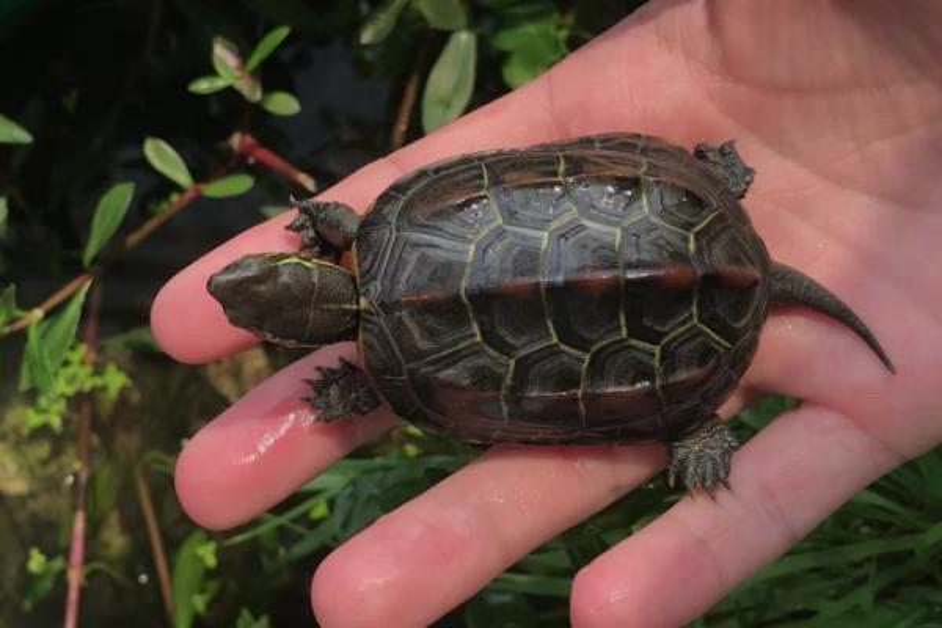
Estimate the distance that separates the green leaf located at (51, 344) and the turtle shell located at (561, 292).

Around 94 millimeters.

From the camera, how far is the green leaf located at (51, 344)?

Around 254 millimeters.

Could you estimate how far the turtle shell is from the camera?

Around 232 millimeters.

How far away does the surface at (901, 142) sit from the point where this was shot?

Around 253 millimeters.

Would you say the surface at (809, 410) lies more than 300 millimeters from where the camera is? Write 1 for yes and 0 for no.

0

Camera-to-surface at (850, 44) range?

Around 251 millimeters.

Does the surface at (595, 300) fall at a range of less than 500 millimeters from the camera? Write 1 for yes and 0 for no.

1

